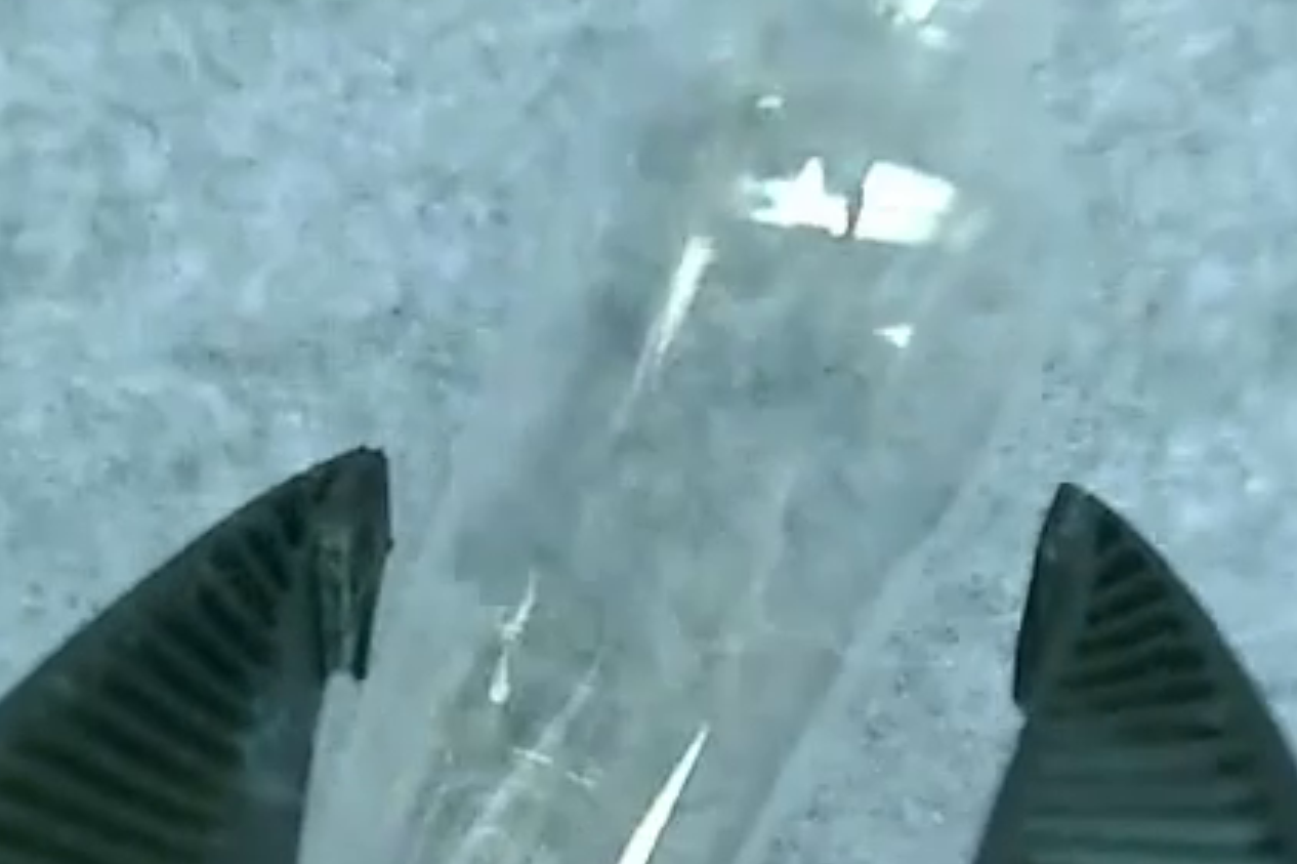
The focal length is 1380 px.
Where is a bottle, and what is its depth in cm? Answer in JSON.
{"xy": [797, 345], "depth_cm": 13.9}
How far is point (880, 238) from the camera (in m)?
0.135
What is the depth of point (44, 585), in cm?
15.3
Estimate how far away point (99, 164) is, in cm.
13.3
